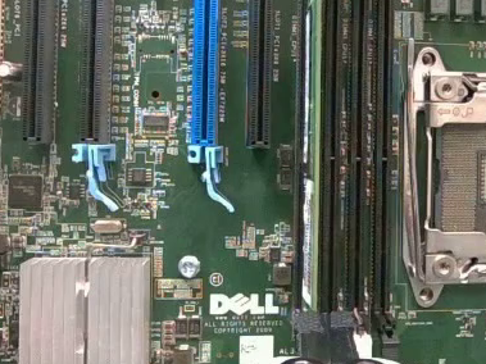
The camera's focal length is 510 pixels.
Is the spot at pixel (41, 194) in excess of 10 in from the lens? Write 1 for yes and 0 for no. 0
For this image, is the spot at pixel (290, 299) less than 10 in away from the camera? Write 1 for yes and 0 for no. 1
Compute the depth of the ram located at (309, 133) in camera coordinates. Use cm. Roughly 17.6 cm.
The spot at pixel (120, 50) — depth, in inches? About 7.8 in.
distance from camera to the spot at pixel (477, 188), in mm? I'd say 195 mm.
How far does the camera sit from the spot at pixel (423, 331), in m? The spot at pixel (423, 331) sits about 0.202 m away.
